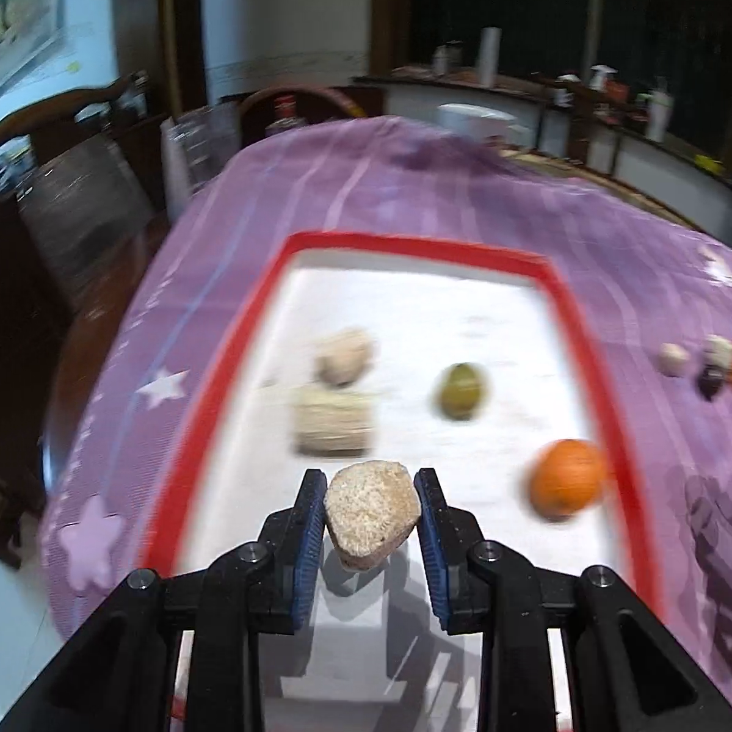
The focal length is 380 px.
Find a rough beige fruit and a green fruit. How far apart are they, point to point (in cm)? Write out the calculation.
Rough beige fruit: pixel (371, 514), depth ≈ 9.7 cm
Green fruit: pixel (461, 391), depth ≈ 18.7 cm
Offset in the image plane ≈ 5.6 cm
Depth offset = 18.7 - 9.7 = 9.0 cm
Straight-line distance = √(offset in the image plane² + depth offset²) = √(5.6² + 9.0²) = 10.6 cm
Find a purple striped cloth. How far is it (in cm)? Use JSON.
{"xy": [434, 198], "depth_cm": 34.8}
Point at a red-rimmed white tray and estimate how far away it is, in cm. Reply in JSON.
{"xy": [587, 351], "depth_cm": 20.3}
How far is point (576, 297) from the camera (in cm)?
27.3
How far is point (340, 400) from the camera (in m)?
0.171
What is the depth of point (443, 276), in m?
0.285
